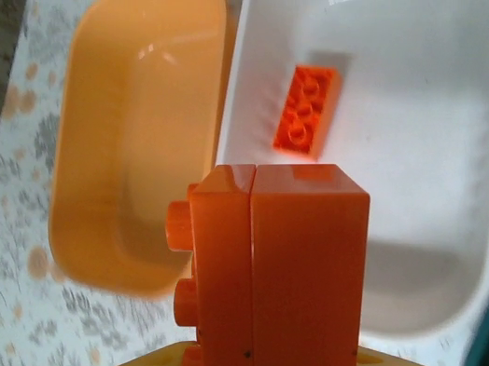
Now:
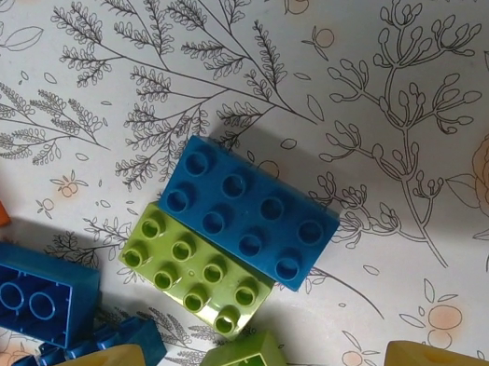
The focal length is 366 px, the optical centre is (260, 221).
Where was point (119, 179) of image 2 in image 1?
out of view
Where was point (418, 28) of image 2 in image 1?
out of view
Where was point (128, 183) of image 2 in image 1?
out of view
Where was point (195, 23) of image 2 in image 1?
out of view
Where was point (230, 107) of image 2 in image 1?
out of view
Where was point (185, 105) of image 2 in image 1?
out of view
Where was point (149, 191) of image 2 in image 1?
out of view
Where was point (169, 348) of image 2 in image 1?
out of view
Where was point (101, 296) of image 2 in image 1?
out of view
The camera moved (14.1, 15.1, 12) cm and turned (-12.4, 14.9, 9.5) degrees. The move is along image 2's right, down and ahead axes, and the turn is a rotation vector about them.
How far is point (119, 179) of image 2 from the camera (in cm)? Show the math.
In image 1: out of view, so can't triangulate
Depth by eye ~ 16.4 cm
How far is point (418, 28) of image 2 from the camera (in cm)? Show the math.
In image 1: out of view, so can't triangulate
Depth by eye ~ 13.1 cm
